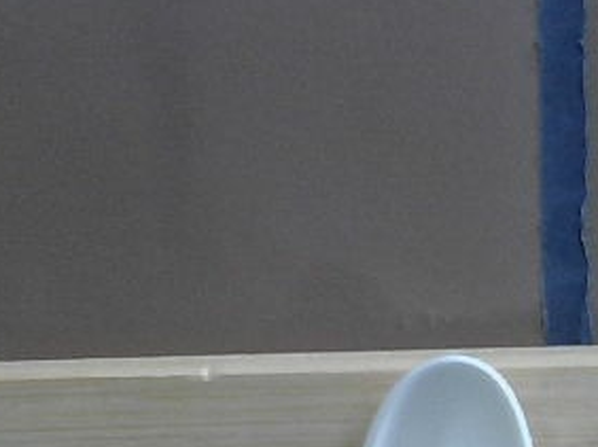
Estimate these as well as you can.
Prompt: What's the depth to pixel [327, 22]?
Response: Around 7.8in

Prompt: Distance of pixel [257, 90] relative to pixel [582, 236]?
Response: Around 2.8in

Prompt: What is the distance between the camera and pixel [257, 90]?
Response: Around 7.8in

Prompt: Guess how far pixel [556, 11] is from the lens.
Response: Around 7.9in

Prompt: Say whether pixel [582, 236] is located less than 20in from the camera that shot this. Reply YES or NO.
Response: YES

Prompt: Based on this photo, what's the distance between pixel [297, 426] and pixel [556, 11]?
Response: Around 3.8in

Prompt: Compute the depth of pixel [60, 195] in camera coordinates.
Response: Around 7.7in

